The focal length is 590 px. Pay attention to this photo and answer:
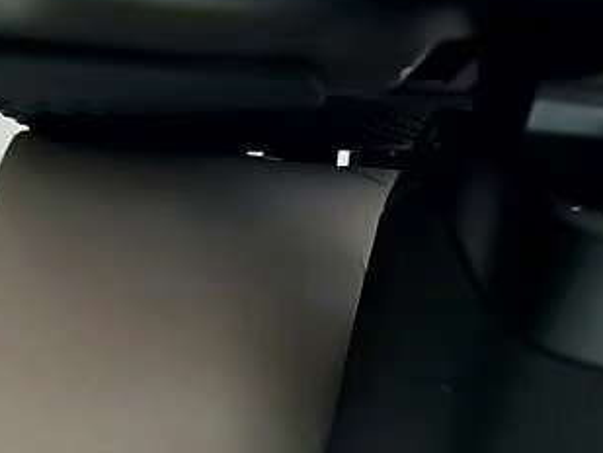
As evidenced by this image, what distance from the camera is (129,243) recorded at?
8.3 cm

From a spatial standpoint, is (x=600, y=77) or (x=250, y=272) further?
(x=250, y=272)

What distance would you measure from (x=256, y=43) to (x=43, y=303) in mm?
48

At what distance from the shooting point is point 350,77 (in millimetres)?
60

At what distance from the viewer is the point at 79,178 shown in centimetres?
8.5

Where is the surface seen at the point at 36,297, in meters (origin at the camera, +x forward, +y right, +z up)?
(0.079, -0.036, -0.010)

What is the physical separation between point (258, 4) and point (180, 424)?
0.186 feet

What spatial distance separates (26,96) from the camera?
2.47 inches

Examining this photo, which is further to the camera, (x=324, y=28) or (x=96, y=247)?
(x=96, y=247)

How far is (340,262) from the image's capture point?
8.7cm

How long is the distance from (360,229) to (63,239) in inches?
1.69

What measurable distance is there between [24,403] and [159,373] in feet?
0.06

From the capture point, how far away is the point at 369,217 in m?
0.09

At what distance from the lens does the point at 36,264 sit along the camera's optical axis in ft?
0.26

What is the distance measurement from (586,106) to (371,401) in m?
0.04

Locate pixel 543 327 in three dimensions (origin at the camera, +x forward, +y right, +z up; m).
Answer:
(0.053, 0.021, -0.009)

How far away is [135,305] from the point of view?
0.266 ft

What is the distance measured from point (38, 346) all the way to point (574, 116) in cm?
7.0

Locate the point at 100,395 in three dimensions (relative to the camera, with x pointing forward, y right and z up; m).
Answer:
(0.080, -0.028, -0.024)

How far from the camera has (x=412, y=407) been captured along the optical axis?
63 millimetres

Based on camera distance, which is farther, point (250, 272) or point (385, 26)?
point (250, 272)
